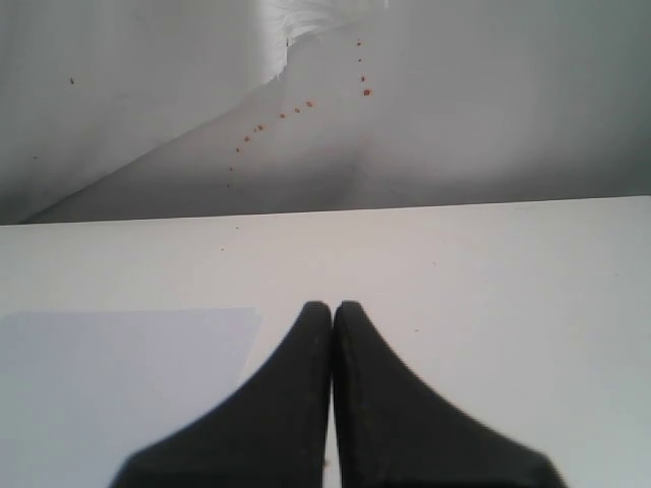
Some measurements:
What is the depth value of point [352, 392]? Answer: Roughly 7.6 cm from the viewpoint.
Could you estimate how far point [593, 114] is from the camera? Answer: The camera is 62.1 cm from point [593, 114].
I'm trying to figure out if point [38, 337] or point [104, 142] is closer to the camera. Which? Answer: The closer one is point [38, 337].
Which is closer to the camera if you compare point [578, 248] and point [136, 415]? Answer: Point [136, 415] is the nearer one.
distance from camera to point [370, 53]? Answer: About 61.1 cm.
